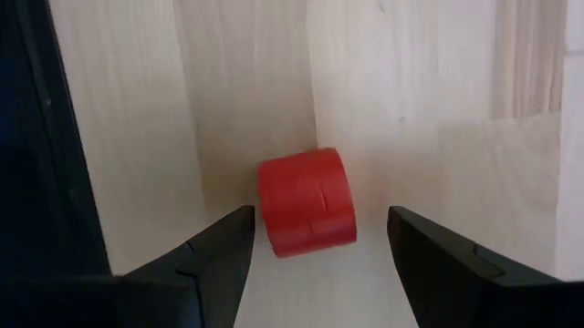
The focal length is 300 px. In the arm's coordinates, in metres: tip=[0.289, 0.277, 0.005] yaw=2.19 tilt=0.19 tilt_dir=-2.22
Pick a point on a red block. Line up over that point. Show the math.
Red block: at (305, 192)
Going straight down, the gripper lands at: (321, 215)
Gap right in the picture ≈ -0.006 m
Gap up in the picture ≈ 0.012 m
Picture right, in the arm's axes = (cos(yaw), sin(yaw)) = (cos(2.19), sin(2.19)) = (-0.580, 0.814)
Picture up, in the arm's axes = (-sin(yaw), cos(yaw)) = (-0.814, -0.580)
Move = gap right × picture right + gap up × picture up = -0.006 × (-0.580, 0.814) + 0.012 × (-0.814, -0.580) = (-0.006, -0.012) m
Target = tip + move = (0.289, 0.277) + (-0.006, -0.012) = (0.283, 0.265) m
Length of the move = √((-0.006)² + (-0.012)²) = 0.013 m
Lined up before the move (within 0.02 m)? 0.013 < 0.02, so yes
